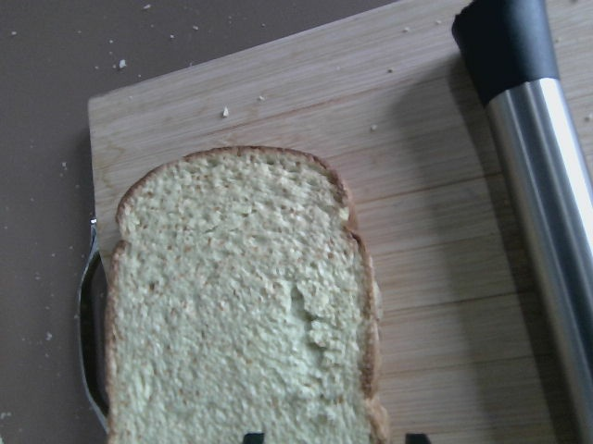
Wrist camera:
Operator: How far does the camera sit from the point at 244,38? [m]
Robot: That's 0.225 metres.
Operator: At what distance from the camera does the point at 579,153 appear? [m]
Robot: Depth: 0.140 metres.
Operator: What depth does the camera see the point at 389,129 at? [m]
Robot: The point at 389,129 sits about 0.179 metres away.
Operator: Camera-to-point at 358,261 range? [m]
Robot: About 0.157 metres.
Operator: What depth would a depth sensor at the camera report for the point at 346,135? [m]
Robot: Maybe 0.184 metres.
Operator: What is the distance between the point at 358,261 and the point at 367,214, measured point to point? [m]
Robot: About 0.027 metres.
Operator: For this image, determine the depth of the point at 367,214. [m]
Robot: I'd say 0.176 metres.
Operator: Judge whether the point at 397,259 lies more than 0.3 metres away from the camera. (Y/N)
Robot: N
